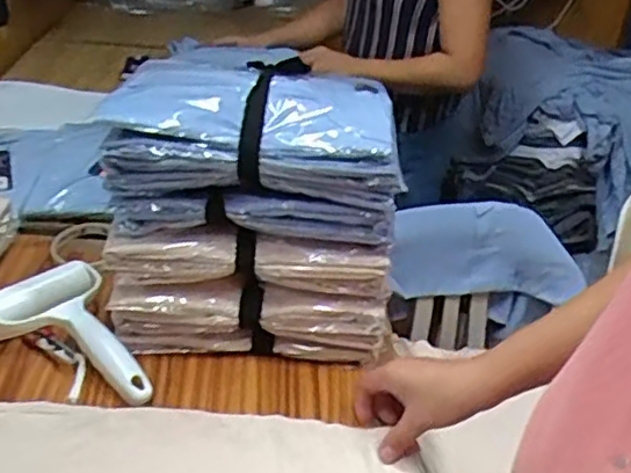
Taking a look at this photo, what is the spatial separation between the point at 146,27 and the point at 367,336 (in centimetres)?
113.6

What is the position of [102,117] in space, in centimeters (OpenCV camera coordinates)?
(-17.7, -9.9, 57.4)

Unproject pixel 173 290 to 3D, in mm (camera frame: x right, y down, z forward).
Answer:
(-130, 49, 637)

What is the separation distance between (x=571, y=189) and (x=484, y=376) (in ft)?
4.490

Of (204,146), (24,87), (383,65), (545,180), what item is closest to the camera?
(204,146)

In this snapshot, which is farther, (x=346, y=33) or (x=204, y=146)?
(x=346, y=33)

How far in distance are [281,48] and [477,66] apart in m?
0.391

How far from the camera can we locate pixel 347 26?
1431mm

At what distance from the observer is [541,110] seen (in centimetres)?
175.1

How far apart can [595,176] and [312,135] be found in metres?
1.402

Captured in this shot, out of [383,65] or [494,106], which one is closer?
[383,65]

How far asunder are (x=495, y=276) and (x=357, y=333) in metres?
0.626

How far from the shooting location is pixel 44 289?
681 mm

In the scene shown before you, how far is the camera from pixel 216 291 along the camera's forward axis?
25.46 inches

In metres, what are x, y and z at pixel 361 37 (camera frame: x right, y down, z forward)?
(0.088, -0.384, 1.353)

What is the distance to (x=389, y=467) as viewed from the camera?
1.899ft

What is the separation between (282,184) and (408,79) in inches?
28.55

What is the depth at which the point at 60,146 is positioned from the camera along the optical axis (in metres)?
0.938

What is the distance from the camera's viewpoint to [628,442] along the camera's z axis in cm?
25.4

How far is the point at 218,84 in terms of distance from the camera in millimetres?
631

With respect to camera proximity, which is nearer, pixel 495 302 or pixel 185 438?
pixel 185 438

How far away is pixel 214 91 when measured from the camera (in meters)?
0.620

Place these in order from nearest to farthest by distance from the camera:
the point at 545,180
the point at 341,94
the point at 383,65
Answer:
the point at 341,94
the point at 383,65
the point at 545,180
